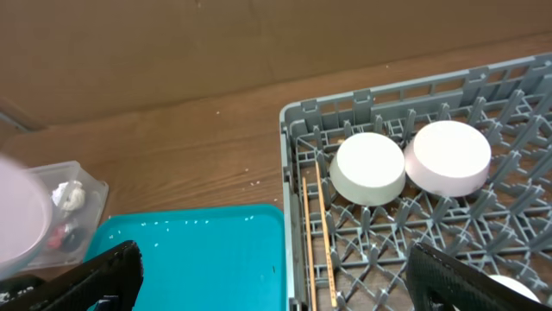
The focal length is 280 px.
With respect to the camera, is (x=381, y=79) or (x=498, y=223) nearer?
(x=498, y=223)

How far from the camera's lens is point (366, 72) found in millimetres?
659

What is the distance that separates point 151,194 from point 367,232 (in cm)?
45.5

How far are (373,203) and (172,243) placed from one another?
14.59 inches

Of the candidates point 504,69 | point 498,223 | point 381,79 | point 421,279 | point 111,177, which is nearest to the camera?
point 421,279

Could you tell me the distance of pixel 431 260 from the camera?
0.265 ft

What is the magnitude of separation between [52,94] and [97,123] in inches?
5.07

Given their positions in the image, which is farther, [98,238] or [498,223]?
[98,238]

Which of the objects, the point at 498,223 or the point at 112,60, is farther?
the point at 112,60

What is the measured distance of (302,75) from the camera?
69.8cm

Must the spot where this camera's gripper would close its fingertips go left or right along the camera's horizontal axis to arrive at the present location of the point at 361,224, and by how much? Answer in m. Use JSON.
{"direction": "right", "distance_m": 0.135}

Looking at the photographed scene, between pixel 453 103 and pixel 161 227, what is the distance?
60.1 centimetres

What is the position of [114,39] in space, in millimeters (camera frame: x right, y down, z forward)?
(-357, -257, 622)

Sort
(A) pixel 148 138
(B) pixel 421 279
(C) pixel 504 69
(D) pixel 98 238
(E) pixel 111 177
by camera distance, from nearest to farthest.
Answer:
(B) pixel 421 279
(C) pixel 504 69
(D) pixel 98 238
(E) pixel 111 177
(A) pixel 148 138

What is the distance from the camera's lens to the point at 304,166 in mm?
550

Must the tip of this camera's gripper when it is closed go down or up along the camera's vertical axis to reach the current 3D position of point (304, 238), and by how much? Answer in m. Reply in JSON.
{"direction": "down", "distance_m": 0.101}

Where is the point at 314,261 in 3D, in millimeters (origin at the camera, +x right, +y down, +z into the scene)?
(65, 169, 442)

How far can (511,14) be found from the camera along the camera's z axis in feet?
1.85

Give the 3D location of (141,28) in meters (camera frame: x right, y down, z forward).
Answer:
(-0.285, -0.270, 0.600)

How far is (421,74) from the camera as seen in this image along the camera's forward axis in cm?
61.4

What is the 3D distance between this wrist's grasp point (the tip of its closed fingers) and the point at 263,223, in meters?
0.42

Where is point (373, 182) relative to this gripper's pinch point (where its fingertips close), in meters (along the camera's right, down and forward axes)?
(0.143, 0.006, 0.304)

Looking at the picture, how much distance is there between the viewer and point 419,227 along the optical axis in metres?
0.43

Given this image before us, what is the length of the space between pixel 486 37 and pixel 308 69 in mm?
390

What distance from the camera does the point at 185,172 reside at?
627 millimetres

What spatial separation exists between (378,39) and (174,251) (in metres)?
0.61

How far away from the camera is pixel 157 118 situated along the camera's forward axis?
0.76 meters
